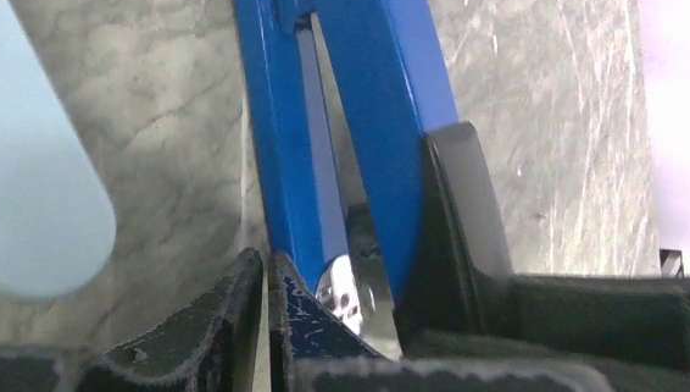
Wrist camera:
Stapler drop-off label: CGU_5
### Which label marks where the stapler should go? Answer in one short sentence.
The stapler should go to CGU_5.

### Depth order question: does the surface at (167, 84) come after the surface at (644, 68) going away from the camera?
No.

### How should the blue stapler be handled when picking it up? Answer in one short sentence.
Grip it firmly around the body and avoid squeezing hard, so it doesn't fire a staple.

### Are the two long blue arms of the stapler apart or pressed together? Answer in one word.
Apart

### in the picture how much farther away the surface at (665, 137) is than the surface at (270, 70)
39.2 cm.

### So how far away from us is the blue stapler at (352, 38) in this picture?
12.8 cm.

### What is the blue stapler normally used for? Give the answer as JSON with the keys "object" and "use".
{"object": "blue stapler", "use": "fastening sheets of paper together"}

